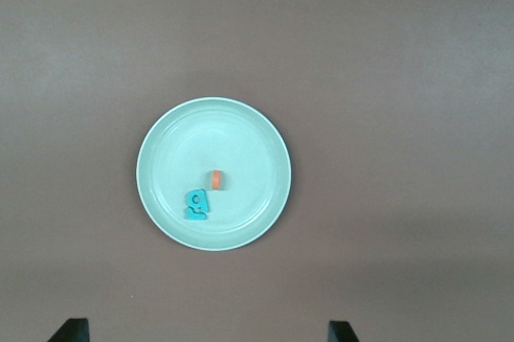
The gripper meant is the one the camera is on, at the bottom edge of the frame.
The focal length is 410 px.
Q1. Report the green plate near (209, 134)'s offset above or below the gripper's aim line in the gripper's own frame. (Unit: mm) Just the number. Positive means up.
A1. 80

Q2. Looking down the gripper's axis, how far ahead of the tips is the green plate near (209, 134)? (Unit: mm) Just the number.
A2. 379

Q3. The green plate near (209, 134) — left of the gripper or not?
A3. Yes.

